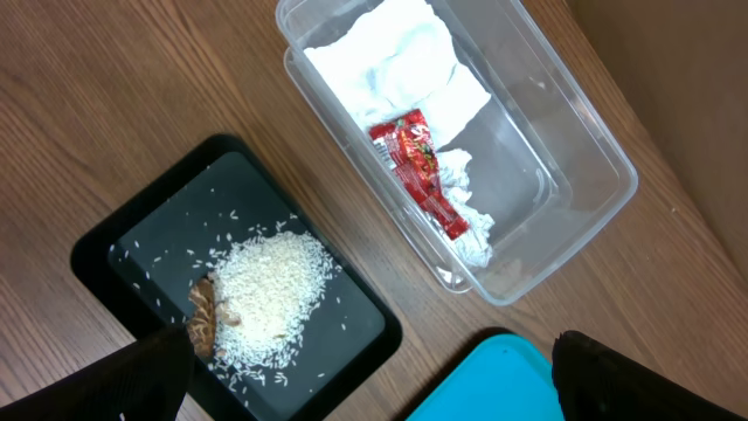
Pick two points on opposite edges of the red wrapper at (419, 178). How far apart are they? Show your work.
True size ≈ 10.9 cm
Opposite edges: (395, 121), (438, 222)
Apparent size = √((438 - 395)² + (222 - 121)²) = 110 px
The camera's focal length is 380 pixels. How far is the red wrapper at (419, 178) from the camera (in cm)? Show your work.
Distance from the camera = focal length · true size / apparent size = 380 · 10.9 / 110 = 37.7 cm
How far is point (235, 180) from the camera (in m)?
0.386
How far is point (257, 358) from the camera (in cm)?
38.5
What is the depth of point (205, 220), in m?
0.381
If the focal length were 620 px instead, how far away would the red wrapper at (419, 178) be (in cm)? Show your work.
Distance from the camera = focal length · true size / apparent size = 620 · 10.9 / 110 = 61.4 cm
